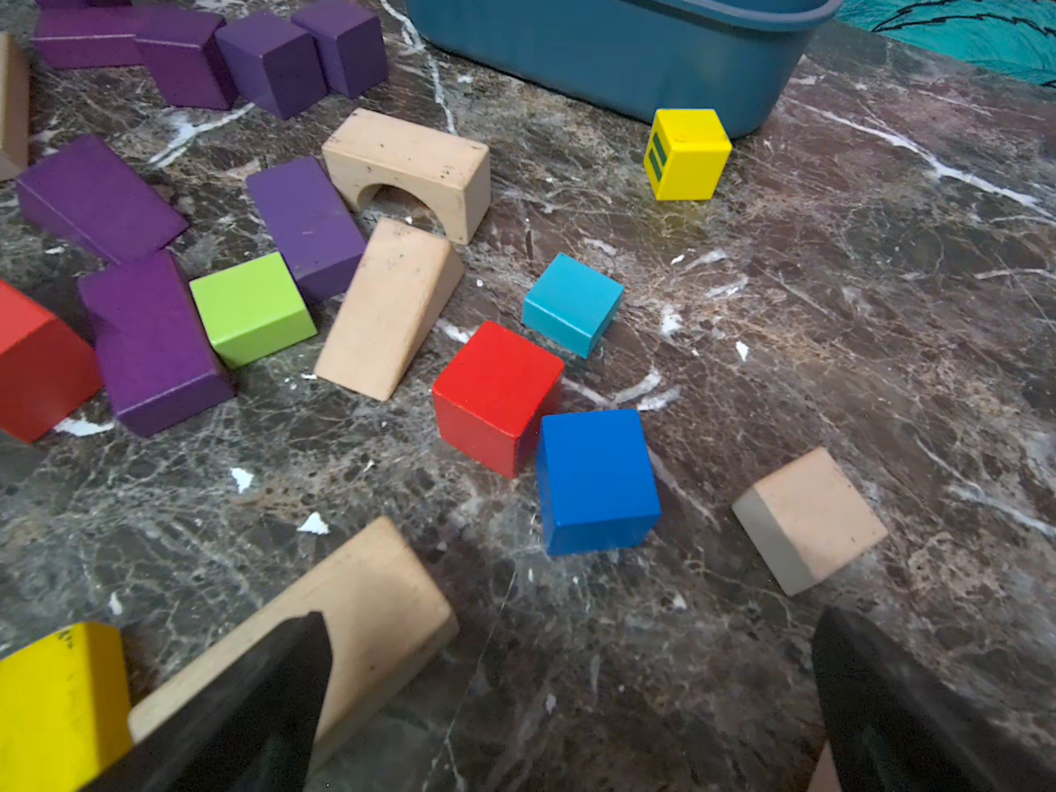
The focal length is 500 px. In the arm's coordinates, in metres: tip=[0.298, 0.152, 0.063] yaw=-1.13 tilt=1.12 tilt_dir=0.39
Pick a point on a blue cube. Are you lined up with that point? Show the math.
Blue cube: pixel (593, 480)
Spot straight below the gripper: (542, 681)
Gap right in the image ≈ 0.009 m
Gap up in the image ≈ 0.040 m
Image right, in the arm's axes = (cos(yaw), sin(yaw)) = (cos(-1.13), sin(-1.13)) = (0.427, -0.904)
Image up, in the arm's axes = (-sin(yaw), cos(yaw)) = (0.904, 0.427)
Move = gap right × image right + gap up × image up = 0.009 × (0.427, -0.904) + 0.040 × (0.904, 0.427) = (0.040, 0.009) m
Target = tip + move = (0.298, 0.152) + (0.040, 0.009) = (0.338, 0.161) m
Distance to move = √(0.040² + 0.009²) = 0.041 m
Lined up (within 0.02 m)? 0.041 ≥ 0.02, so no
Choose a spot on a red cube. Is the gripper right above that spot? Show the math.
Red cube: pixel (494, 395)
Spot straight below the gripper: (542, 681)
Gap right in the image ≈ -0.019 m
Gap up in the image ≈ 0.062 m
Image right, in the arm's axes = (cos(yaw), sin(yaw)) = (cos(-1.13), sin(-1.13)) = (0.427, -0.904)
Image up, in the arm's axes = (-sin(yaw), cos(yaw)) = (0.904, 0.427)
Move = gap right × image right + gap up × image up = -0.019 × (0.427, -0.904) + 0.062 × (0.904, 0.427) = (0.048, 0.044) m
Target = tip + move = (0.298, 0.152) + (0.048, 0.044) = (0.346, 0.196) m
Distance to move = √(0.048² + 0.044²) = 0.065 m
Lined up (within 0.02 m)? 0.065 ≥ 0.02, so no
